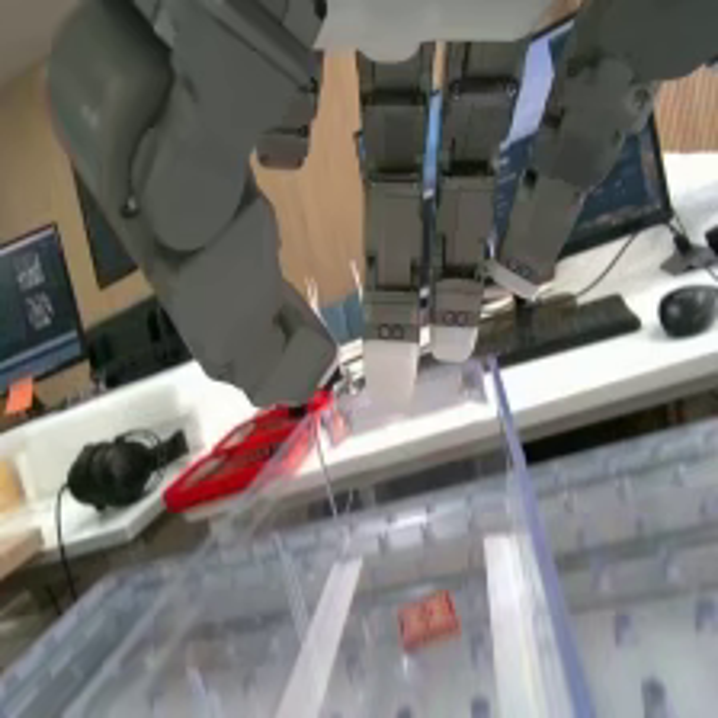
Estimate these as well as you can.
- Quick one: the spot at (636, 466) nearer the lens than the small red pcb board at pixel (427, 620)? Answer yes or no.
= no
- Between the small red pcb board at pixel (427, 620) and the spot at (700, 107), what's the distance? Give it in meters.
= 2.562
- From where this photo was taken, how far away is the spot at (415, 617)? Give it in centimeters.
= 18.6
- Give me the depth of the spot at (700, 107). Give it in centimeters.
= 200.9
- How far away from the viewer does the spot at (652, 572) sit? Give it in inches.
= 6.4
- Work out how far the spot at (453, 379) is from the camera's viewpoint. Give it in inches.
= 9.0
